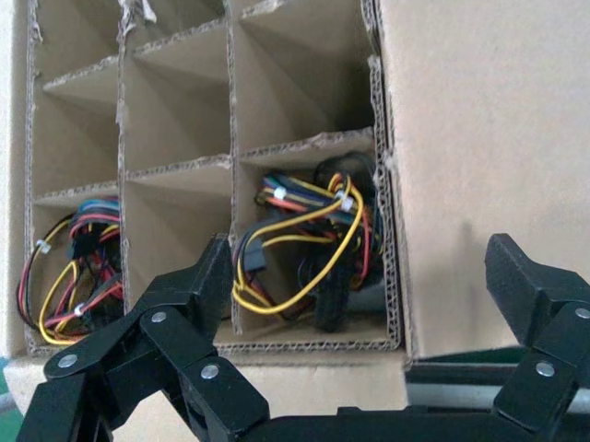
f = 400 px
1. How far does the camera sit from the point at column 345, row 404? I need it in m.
About 0.198 m.
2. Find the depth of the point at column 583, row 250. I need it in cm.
About 18.6 cm.
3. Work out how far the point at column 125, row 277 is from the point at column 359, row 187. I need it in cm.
About 17.0 cm.
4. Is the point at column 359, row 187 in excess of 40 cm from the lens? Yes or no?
No.
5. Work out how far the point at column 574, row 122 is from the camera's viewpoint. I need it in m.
About 0.195 m.
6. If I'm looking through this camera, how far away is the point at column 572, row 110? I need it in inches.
About 7.7 in.
